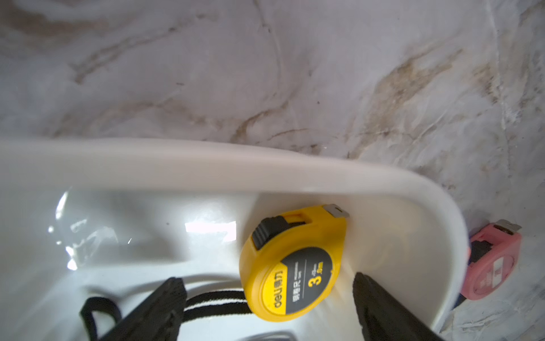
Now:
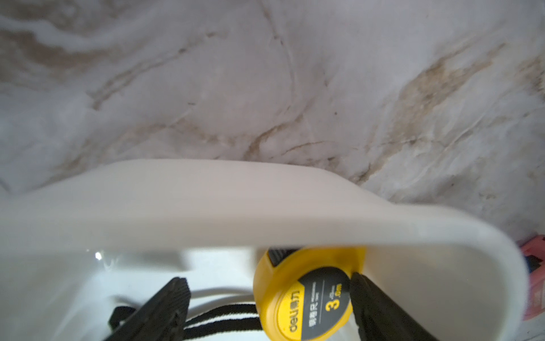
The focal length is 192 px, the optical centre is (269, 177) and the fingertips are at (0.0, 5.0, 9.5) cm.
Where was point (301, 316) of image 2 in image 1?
[285, 293]
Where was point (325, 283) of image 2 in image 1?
[307, 262]
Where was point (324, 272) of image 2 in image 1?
[307, 252]
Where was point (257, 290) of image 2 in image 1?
[242, 272]
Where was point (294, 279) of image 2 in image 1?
[277, 260]
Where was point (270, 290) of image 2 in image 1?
[254, 271]
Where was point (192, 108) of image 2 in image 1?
[181, 88]
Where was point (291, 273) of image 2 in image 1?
[274, 255]
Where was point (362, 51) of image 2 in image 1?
[342, 45]
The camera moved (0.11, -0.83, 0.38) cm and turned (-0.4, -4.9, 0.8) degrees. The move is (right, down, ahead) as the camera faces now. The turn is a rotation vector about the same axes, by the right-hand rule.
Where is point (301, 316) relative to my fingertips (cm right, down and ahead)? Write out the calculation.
Same point in image 1: (285, 293)
Lens distortion: small
Without the rotation = (285, 293) rotated by (0.4, 4.9, -0.8) degrees = (303, 292)
Parallax in y = 292 − 316 = -24 px
Pixels from centre = 292 − 177 = 115 px
Depth = (focal length × move down − pixels from centre × move ahead) ÷ parallax = (192 × (-0.83) − 115 × 0.38) ÷ (-24) = (-159.36 − 43.7) ÷ (-24) = -203.06 ÷ (-24) = 8.5 cm
Right of the camera ≈ 1.4 cm
Down from the camera ≈ 5.7 cm
From the fingertips = (right, down, depth) − fingertips = (1.4, 5.7, 8.5) − (0.0, 5.0, 9.5) = (1.4, 0.7, -1.0) cm
Would closing now pinch that exact spot? yes
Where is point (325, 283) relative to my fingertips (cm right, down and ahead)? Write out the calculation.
Same point in image 1: (307, 262)
Lens distortion: small
Without the rotation = (307, 262) rotated by (0.4, 4.9, -0.8) degrees = (325, 262)
Parallax in y = 262 − 283 = -21 px
Pixels from centre = 262 − 177 = 85 px
Depth = (focal length × move down − pixels from centre × move ahead) ÷ parallax = (192 × (-0.83) − 85 × 0.38) ÷ (-21) = (-159.36 − 32.3) ÷ (-21) = -191.66 ÷ (-21) = 9.1 cm
Right of the camera ≈ 2.7 cm
Down from the camera ≈ 4.7 cm
From the fingertips = (right, down, depth) − fingertips = (2.7, 4.7, 9.1) − (0.0, 5.0, 9.5) = (2.7, -0.3, -0.4) cm
Would closing now pinch that exact spot? maybe
